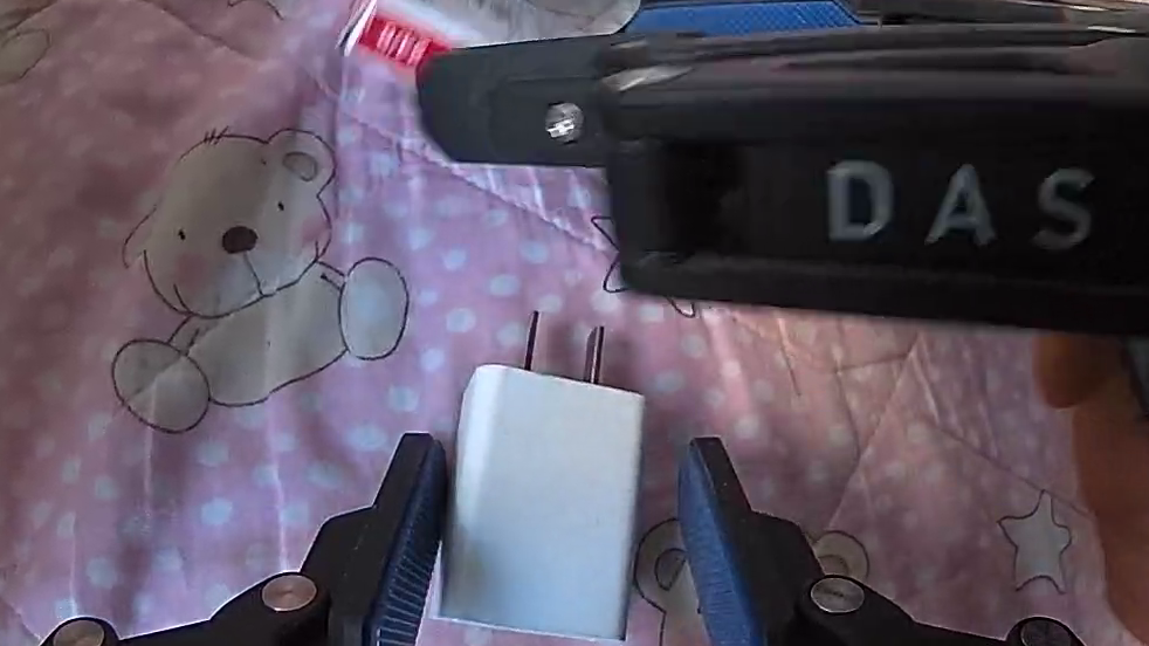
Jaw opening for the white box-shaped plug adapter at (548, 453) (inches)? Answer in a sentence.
Measured across, the white box-shaped plug adapter at (548, 453) comes to 1.2 inches.
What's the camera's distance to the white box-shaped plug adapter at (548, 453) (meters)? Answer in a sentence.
The distance between the lens and the white box-shaped plug adapter at (548, 453) is 0.112 meters.
